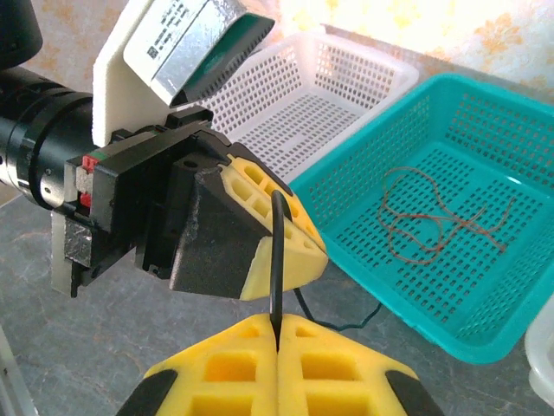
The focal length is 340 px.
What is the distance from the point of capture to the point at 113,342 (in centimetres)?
41.8

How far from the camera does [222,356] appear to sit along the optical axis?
0.07 meters

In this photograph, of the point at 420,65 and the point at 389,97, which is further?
the point at 420,65

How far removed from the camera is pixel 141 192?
12.6cm

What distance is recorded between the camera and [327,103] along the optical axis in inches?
25.57

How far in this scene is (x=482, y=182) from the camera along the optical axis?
49.5cm

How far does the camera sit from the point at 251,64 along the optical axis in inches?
23.25

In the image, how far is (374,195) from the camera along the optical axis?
0.50 meters

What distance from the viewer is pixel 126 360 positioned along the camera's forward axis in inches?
15.87

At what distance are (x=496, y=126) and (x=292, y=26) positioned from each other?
45.1 cm

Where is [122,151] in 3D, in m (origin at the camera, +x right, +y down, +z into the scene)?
(-0.055, -0.019, 0.118)

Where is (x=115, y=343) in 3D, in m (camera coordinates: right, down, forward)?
(-0.206, 0.172, 0.418)

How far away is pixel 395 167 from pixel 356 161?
0.10 m

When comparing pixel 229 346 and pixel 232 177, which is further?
pixel 232 177

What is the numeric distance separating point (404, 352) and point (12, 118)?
395mm

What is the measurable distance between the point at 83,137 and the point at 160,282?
14.11 inches

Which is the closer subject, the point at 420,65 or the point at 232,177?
the point at 232,177

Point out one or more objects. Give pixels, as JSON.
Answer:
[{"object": "teal mesh basket", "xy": [381, 251]}]
